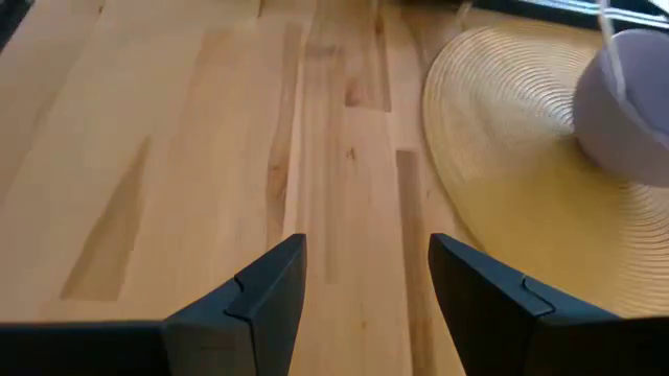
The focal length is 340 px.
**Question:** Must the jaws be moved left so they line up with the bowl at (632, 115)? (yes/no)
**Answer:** No.

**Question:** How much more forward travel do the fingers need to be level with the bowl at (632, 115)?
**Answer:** 0.157 meters.

